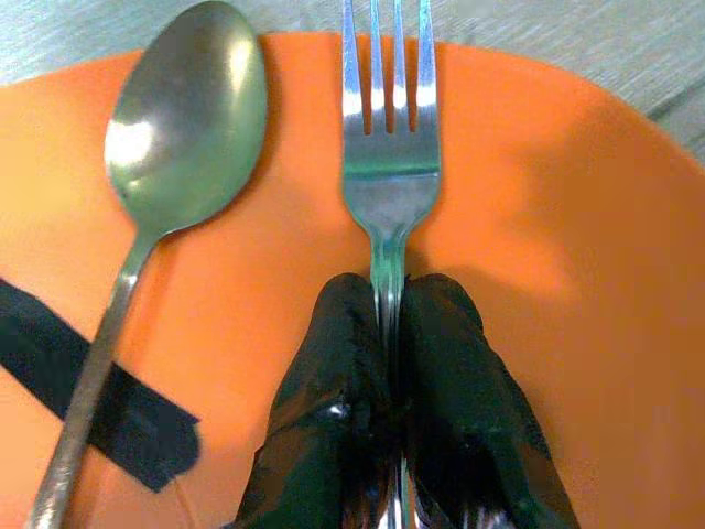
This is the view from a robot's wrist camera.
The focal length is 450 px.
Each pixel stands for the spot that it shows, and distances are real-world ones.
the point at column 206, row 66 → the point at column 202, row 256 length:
4.5 centimeters
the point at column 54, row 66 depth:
13.3 centimeters
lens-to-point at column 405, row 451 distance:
7.3 centimeters
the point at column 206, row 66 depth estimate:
10.7 centimeters
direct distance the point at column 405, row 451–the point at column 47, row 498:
7.1 centimeters
